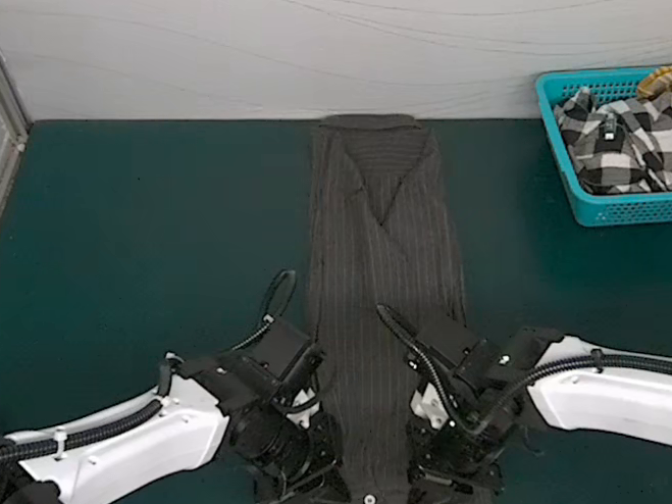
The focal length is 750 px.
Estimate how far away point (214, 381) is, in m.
0.642
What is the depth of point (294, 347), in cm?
71.1
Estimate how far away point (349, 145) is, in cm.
119.1
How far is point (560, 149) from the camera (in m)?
1.077
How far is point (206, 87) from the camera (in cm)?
122.9
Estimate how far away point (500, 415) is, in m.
0.634
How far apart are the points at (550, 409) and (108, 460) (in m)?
0.343
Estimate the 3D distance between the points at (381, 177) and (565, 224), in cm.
28.6
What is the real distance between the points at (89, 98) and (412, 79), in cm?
53.5
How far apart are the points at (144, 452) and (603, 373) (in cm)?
35.1
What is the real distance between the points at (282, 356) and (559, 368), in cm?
25.7
